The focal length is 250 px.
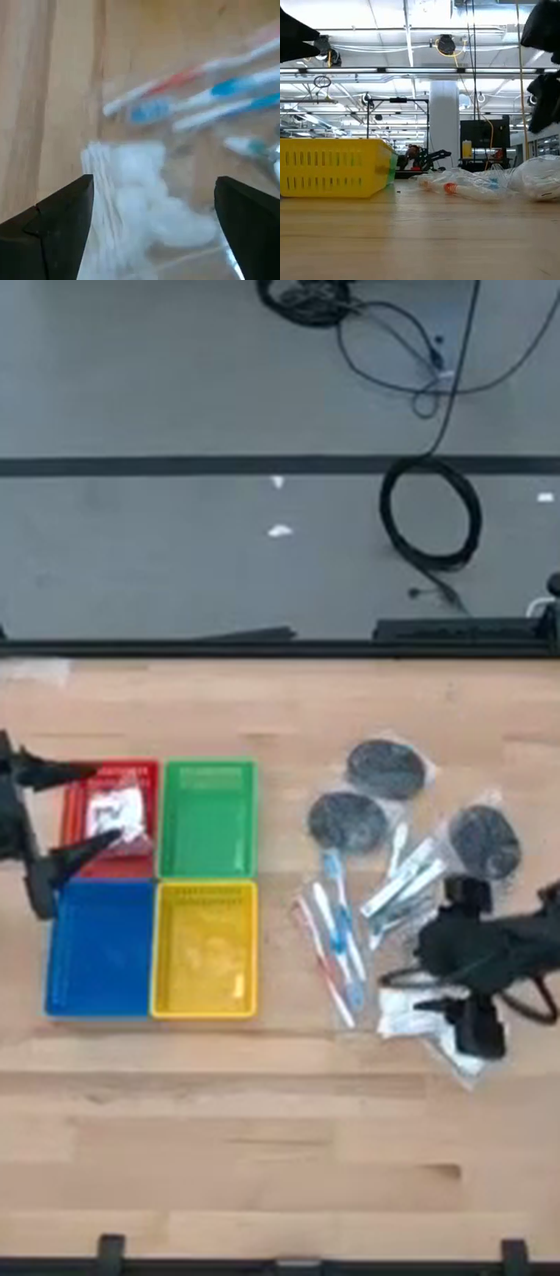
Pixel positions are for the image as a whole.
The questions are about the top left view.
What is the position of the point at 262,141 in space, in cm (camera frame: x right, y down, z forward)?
(8.6, 0.1, 17.9)

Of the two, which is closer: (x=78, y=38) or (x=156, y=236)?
(x=156, y=236)

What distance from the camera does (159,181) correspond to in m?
0.18

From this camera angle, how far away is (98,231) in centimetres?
16.3

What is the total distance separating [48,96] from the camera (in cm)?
20.3

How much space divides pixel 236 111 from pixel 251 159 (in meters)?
0.04

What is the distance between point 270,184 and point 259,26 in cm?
13.2

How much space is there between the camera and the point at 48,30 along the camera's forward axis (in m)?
0.22

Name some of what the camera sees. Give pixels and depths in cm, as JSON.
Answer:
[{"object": "brushes", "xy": [243, 81], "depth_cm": 19.1}, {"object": "fluffy white bag", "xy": [142, 195], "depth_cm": 17.1}]

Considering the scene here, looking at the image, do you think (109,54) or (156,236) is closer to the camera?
(156,236)

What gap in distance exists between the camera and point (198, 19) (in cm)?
21.9

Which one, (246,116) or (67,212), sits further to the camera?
(246,116)

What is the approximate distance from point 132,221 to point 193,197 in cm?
4.5

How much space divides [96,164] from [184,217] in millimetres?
71

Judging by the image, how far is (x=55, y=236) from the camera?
64mm

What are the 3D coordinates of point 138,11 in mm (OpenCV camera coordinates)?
(-1, -115, 224)

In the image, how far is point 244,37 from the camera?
20.9 cm

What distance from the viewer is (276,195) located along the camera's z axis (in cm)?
16.6
